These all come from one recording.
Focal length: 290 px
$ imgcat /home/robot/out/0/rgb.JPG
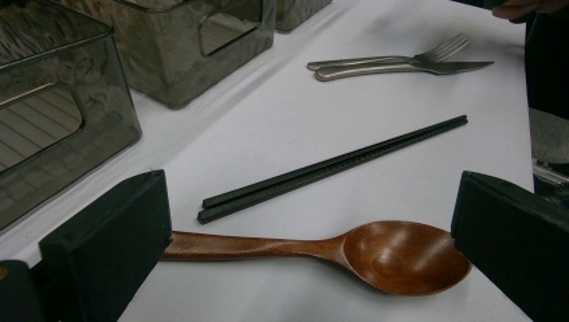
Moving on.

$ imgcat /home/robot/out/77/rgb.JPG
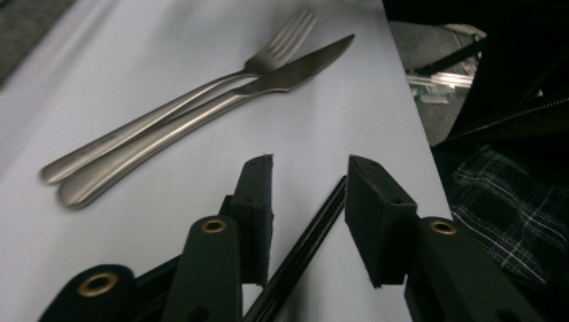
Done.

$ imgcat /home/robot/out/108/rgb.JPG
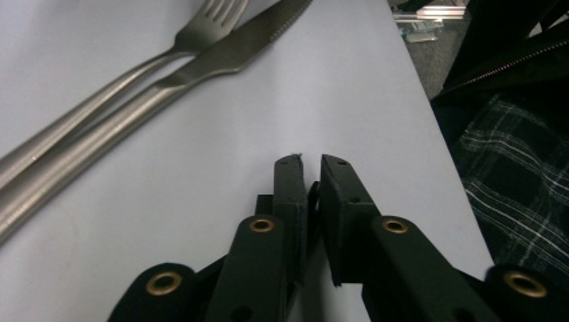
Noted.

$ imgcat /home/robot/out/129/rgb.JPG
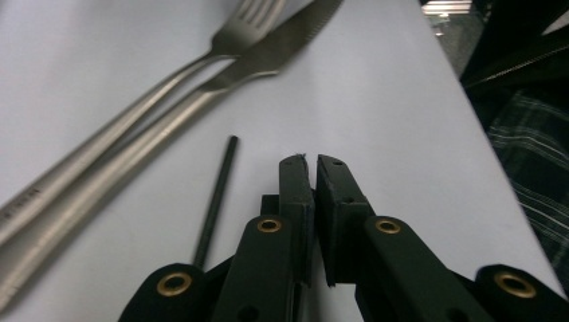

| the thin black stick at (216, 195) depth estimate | 0.113 m. |
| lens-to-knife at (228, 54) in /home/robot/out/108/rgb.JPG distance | 0.142 m. |
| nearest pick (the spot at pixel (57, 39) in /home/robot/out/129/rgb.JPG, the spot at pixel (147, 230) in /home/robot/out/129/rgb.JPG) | The spot at pixel (147, 230) in /home/robot/out/129/rgb.JPG. |
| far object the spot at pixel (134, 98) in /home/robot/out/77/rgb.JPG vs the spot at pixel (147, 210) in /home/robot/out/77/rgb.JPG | The spot at pixel (134, 98) in /home/robot/out/77/rgb.JPG. |
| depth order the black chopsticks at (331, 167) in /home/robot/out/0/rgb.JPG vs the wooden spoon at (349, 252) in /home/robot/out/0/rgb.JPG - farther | The black chopsticks. |
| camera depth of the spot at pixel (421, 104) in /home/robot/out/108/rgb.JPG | 0.137 m. |
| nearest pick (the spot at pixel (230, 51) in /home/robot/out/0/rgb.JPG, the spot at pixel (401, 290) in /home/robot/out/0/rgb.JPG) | The spot at pixel (401, 290) in /home/robot/out/0/rgb.JPG. |
